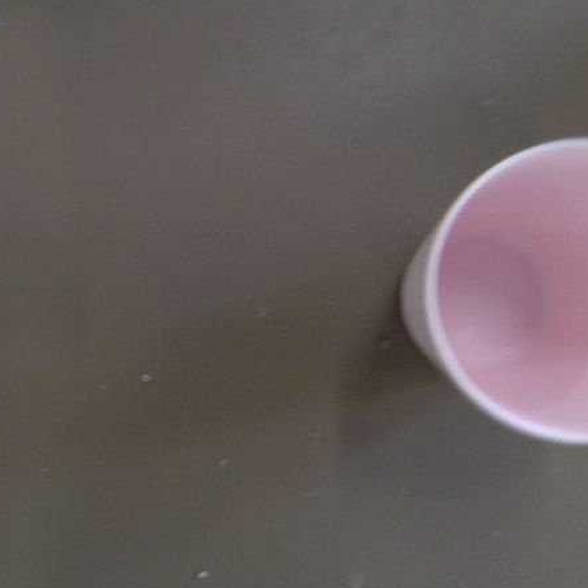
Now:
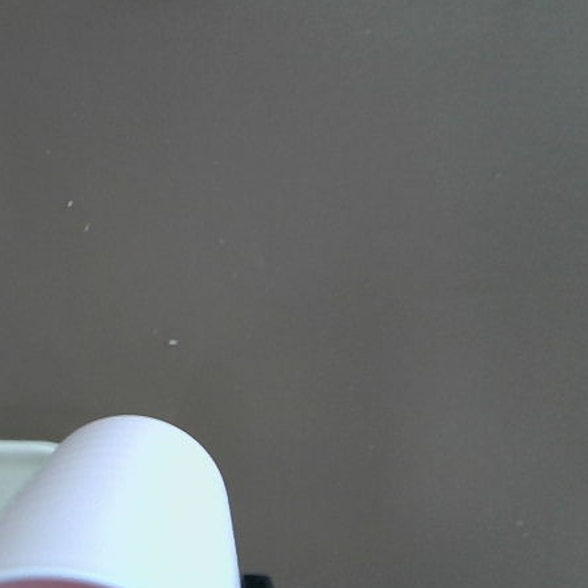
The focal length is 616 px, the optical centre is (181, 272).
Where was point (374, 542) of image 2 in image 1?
out of view
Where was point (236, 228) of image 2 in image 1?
out of view
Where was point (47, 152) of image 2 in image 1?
out of view
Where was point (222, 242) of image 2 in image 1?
out of view
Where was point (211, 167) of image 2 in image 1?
out of view
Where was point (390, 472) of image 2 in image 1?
out of view
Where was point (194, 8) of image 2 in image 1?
out of view
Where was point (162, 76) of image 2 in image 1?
out of view
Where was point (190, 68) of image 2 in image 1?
out of view
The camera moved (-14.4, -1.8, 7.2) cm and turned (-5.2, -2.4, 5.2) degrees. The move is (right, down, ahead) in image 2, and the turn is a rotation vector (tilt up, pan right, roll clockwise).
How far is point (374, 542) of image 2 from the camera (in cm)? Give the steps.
Same point in image 1: out of view, so can't triangulate
Depth by eye ≈ 20.6 cm
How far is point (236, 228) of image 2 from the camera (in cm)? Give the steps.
Same point in image 1: out of view, so can't triangulate
Depth by eye ≈ 21.0 cm
